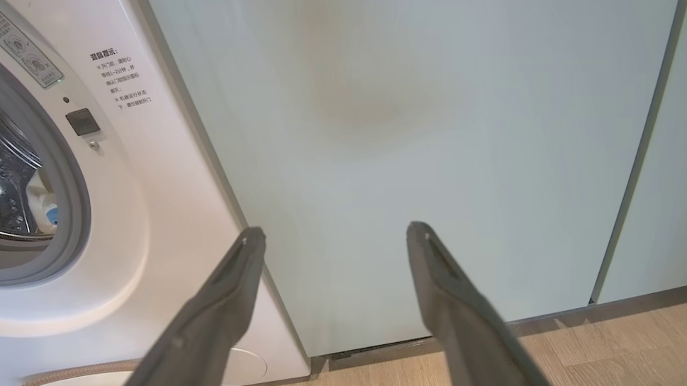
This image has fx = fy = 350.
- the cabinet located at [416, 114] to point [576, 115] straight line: 15.5 cm.
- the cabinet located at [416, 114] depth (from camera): 30.6 cm.
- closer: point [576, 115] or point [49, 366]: Point [576, 115].
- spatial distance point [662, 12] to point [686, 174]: 20.3 cm.
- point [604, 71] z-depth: 30.2 cm.
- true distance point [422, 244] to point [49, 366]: 65.0 cm.
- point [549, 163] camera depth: 35.0 cm.
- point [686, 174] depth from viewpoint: 37.7 cm.
